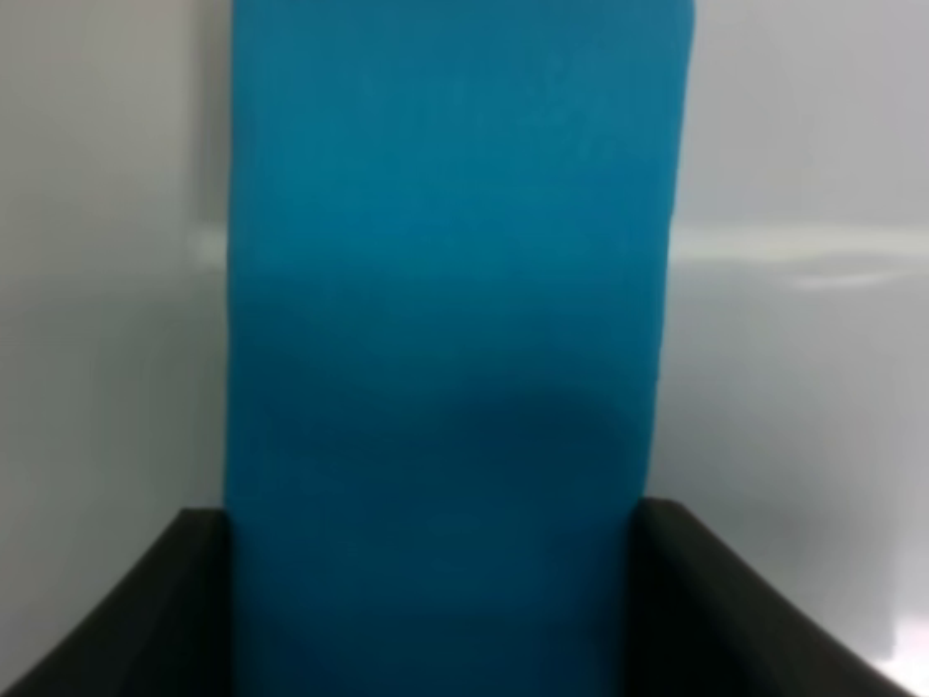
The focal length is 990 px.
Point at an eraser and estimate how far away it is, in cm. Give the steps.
Location: (451, 340)
Opposite edges: (229, 351), (658, 356)
Size in pixels = √((658 - 229)² + (356 - 351)²) = 429 px
True size ≈ 4.7 cm
Depth = focal length × true size / size in pixels = 990 × 4.7 / 429 = 10.8 cm
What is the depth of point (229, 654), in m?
0.113
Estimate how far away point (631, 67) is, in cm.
10.5
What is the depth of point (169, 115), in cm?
12.4
